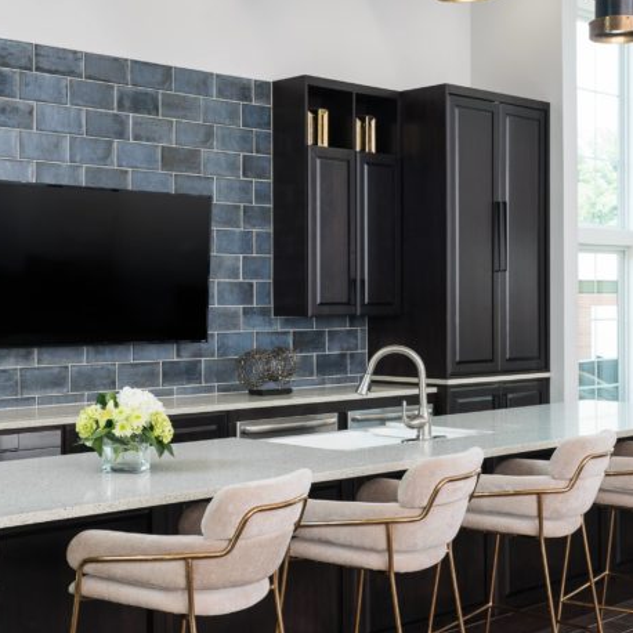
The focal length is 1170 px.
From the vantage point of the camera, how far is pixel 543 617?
4.84 m

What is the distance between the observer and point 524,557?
5.13 m

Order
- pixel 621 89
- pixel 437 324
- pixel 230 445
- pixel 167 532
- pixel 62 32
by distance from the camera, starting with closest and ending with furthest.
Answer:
pixel 167 532, pixel 230 445, pixel 62 32, pixel 437 324, pixel 621 89

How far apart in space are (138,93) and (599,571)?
135 inches

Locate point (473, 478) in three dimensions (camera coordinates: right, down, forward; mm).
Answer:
(493, 510, 3696)

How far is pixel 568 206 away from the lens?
7923mm

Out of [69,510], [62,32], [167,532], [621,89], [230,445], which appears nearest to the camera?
[69,510]

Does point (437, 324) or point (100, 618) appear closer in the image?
point (100, 618)

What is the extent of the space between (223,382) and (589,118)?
12.4 ft

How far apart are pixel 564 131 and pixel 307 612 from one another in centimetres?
465

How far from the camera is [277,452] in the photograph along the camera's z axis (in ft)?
13.6

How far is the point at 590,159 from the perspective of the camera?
882 centimetres

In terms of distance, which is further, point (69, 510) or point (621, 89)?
point (621, 89)

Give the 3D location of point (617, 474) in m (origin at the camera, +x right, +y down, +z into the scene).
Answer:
(1.19, 0.63, 4.69)

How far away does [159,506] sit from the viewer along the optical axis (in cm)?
362

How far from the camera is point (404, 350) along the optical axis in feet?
14.5

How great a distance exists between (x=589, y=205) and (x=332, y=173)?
2.67 metres

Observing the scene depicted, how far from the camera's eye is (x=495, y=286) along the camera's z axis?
7.49 meters

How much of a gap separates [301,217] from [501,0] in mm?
2476

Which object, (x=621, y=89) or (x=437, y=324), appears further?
(x=621, y=89)

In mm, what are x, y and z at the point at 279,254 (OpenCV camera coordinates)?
(-221, -370, 7009)

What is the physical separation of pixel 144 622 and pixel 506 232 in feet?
15.0

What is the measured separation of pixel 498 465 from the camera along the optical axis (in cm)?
479
